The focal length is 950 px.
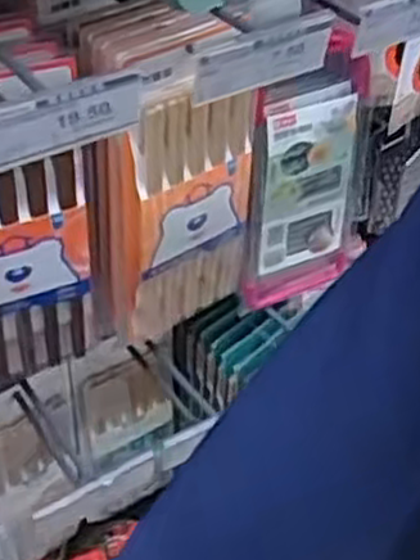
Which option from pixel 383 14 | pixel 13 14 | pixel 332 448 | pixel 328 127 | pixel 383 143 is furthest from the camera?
pixel 383 143

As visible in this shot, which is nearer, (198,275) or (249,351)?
(198,275)

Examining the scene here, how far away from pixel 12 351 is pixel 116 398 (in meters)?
0.29

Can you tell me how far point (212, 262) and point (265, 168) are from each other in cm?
10.0

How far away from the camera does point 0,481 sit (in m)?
0.97

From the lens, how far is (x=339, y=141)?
83.6 cm

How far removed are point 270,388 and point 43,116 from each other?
0.772ft

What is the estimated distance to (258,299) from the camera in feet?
3.06

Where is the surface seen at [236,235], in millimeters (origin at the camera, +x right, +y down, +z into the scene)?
(24, -39, 835)

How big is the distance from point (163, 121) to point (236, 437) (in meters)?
0.37

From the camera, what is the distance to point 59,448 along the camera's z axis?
0.97 meters

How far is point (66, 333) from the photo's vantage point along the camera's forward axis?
0.83m

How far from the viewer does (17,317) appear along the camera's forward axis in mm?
782

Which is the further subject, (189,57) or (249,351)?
(249,351)

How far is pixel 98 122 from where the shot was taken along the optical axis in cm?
54.8

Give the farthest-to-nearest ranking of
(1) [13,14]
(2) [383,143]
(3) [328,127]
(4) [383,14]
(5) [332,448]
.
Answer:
(2) [383,143]
(3) [328,127]
(1) [13,14]
(4) [383,14]
(5) [332,448]

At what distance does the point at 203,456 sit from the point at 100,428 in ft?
2.20

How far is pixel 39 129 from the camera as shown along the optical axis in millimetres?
528

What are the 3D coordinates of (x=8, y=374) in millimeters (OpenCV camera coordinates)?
(-171, 79, 844)

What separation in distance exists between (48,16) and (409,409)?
550 mm

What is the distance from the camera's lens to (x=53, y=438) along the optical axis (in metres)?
0.96

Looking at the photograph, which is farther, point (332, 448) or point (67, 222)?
point (67, 222)

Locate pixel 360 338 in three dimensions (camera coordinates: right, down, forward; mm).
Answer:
(55, 21, 349)
